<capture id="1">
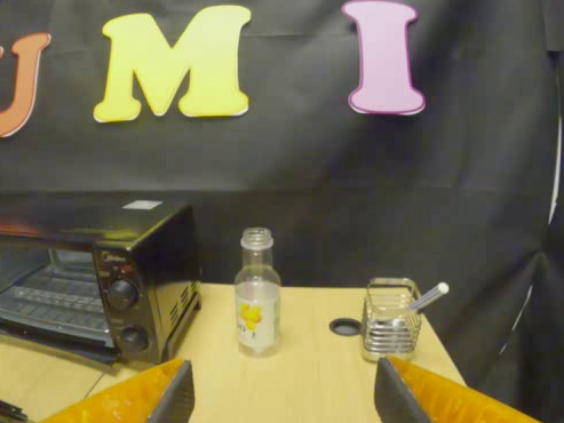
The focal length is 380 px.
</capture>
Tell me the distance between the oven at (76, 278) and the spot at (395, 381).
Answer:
63.4 centimeters
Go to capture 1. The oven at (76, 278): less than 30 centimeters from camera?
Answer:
no
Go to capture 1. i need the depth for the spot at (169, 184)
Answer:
77.6 centimeters
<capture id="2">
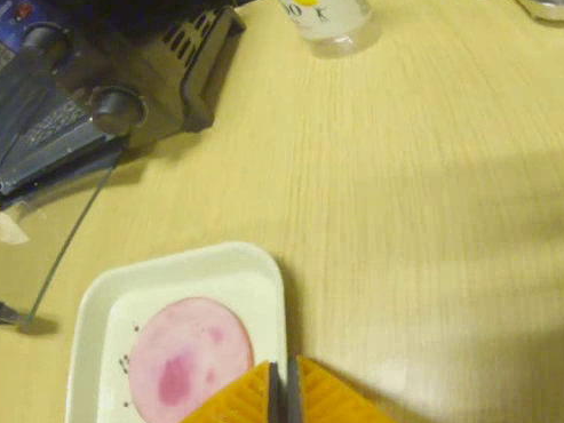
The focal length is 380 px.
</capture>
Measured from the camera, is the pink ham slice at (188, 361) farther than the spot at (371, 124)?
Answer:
no
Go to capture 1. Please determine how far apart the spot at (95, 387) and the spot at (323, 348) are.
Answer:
32.1 centimeters
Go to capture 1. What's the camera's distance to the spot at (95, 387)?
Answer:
37.2 centimeters
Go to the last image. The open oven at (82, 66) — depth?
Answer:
19.6 centimeters
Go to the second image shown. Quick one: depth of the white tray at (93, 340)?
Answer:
18.8 centimeters
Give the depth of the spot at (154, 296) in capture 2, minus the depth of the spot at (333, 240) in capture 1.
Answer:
-58.6 centimeters
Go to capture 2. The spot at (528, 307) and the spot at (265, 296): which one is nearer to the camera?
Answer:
the spot at (528, 307)
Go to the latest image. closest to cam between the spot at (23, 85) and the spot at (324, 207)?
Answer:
the spot at (324, 207)
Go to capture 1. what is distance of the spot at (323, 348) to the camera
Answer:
48.8 centimeters
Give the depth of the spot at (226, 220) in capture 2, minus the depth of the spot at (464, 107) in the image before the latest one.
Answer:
-49.8 centimeters
